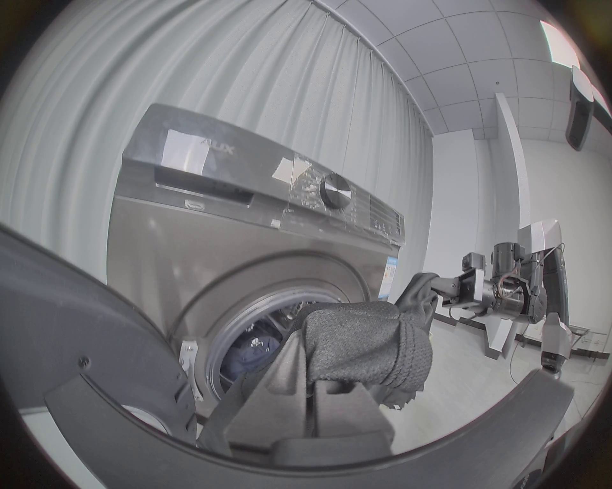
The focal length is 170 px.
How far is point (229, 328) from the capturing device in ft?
0.695

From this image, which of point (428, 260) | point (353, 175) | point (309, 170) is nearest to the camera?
point (309, 170)

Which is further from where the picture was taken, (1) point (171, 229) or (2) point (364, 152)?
(2) point (364, 152)

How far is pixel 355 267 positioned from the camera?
1.089ft

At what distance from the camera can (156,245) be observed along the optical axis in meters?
0.149

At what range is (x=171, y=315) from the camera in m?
0.163

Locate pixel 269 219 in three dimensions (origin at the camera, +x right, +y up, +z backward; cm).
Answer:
(-4.8, 3.3, -21.7)

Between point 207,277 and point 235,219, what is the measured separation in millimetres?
81

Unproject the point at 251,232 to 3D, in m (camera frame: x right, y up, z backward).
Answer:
(-0.070, 0.014, -0.208)

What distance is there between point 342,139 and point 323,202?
965 millimetres

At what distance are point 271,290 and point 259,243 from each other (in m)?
0.080

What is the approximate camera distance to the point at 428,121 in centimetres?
186.5

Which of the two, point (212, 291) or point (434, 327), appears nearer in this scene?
point (212, 291)

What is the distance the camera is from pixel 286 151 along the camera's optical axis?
0.223 m

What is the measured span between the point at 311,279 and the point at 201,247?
184mm

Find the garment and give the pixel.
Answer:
(366, 345)

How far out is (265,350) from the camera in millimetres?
467

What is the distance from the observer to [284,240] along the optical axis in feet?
0.770
